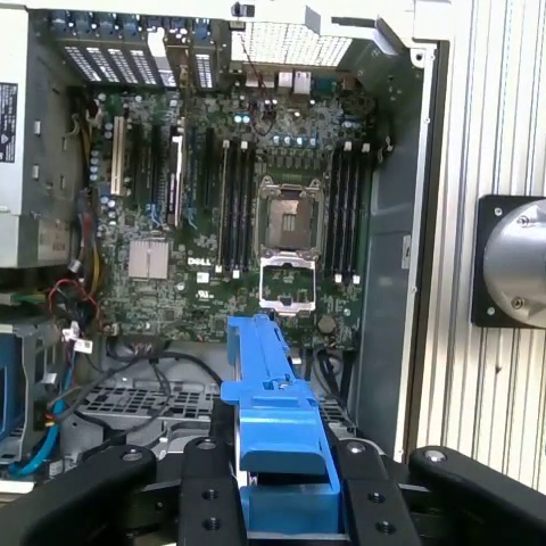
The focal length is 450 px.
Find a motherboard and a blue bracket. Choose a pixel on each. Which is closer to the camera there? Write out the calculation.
Motherboard: at (234, 193), depth ≈ 51.6 cm
Blue bracket: at (282, 437), depth ≈ 10.6 cm
Comparison: 10.6 < 51.6
Closer: blue bracket
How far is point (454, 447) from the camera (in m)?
0.56
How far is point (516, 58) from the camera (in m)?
0.54
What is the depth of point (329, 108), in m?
0.51
